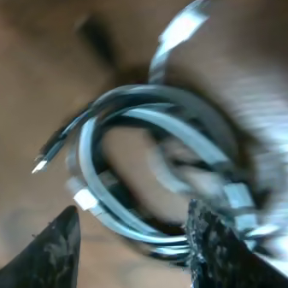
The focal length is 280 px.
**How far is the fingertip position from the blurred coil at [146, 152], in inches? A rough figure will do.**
4 inches

